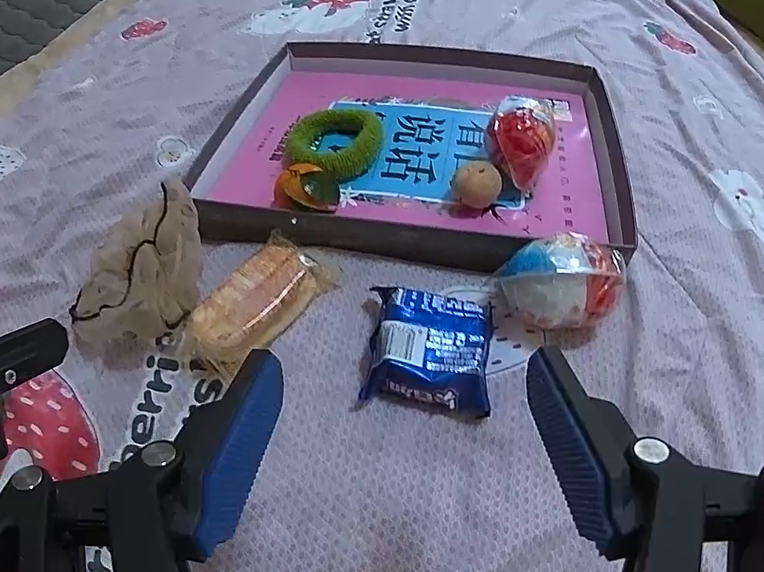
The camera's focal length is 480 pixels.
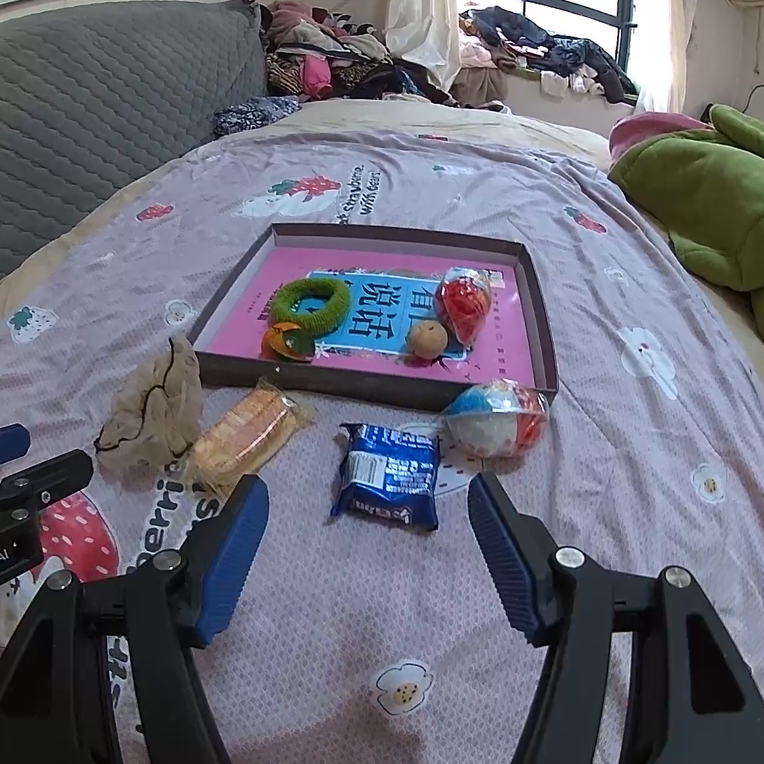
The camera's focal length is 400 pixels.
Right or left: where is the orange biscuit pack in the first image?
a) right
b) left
b
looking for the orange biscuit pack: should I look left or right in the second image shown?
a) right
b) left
b
